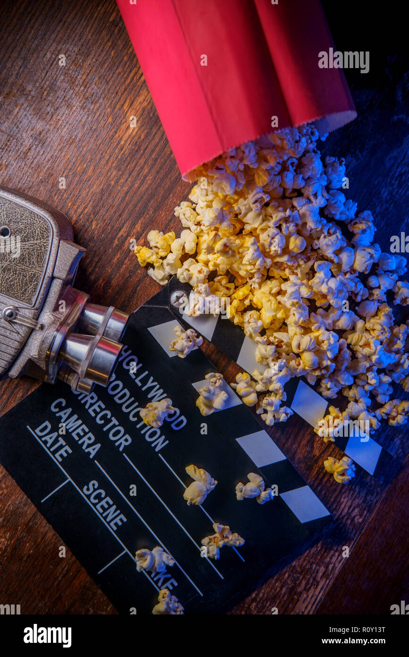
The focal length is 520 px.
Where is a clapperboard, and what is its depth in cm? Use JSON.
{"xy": [293, 389], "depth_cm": 37.5}
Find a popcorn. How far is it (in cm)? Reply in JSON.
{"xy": [220, 540], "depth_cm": 35.9}
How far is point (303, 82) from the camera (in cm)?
29.7
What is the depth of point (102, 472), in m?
0.365
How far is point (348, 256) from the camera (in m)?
0.361
